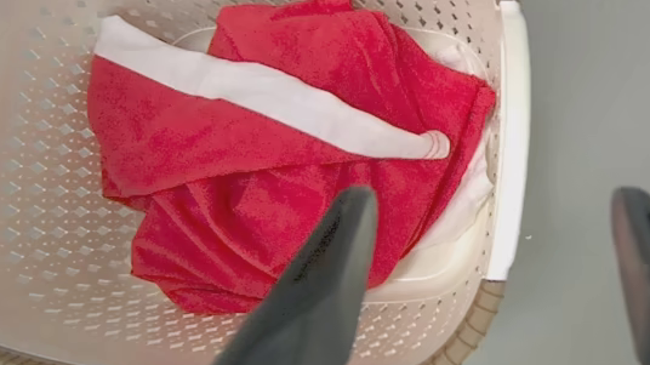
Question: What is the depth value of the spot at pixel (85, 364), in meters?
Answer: The spot at pixel (85, 364) sits about 0.339 metres away.

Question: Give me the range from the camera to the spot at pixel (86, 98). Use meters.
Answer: It's roughly 0.434 metres from the lens.

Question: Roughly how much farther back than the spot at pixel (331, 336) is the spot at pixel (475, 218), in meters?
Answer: 0.286 metres, approximately.

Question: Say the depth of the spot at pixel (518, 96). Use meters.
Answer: Looks like 0.224 metres.

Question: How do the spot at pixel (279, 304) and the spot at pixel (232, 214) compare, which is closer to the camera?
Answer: The spot at pixel (279, 304) is closer.

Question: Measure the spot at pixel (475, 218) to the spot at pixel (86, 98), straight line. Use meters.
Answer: They're about 0.264 metres apart.

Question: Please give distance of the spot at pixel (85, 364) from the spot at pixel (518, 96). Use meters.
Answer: Looks like 0.257 metres.

